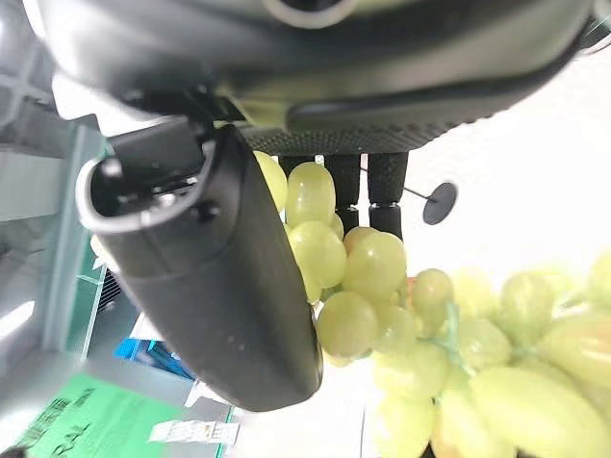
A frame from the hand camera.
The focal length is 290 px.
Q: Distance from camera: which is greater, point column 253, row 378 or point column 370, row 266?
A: point column 370, row 266
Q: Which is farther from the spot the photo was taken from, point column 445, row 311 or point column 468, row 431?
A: point column 445, row 311
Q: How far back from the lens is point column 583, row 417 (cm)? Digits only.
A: 8
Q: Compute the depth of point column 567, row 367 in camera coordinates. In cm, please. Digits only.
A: 9
